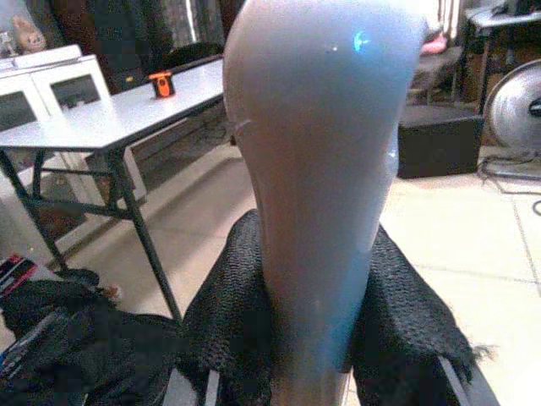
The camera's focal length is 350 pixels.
nearest pick (the point at column 31, row 285, the point at column 287, row 283): the point at column 287, row 283
the point at column 31, row 285 ↔ the point at column 246, row 278 distance: 118.7 centimeters
depth reading for the point at column 127, row 328: 91.9 centimeters
line length the point at column 127, row 328 to the point at column 287, row 283: 99.8 centimeters
closer one (the point at column 70, row 342, the point at column 246, row 278): the point at column 246, row 278
